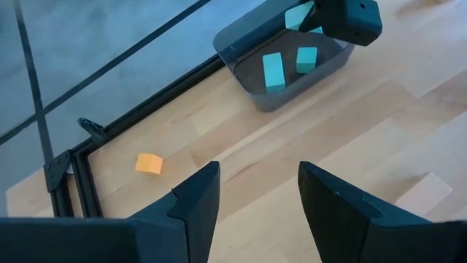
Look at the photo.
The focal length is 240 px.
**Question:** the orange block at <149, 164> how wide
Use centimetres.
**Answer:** 4.3 centimetres.

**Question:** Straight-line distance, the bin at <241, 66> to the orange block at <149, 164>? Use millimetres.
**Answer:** 239 millimetres.

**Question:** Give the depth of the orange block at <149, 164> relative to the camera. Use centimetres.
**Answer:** 38.9 centimetres.

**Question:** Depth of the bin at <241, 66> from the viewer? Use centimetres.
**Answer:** 44.1 centimetres.

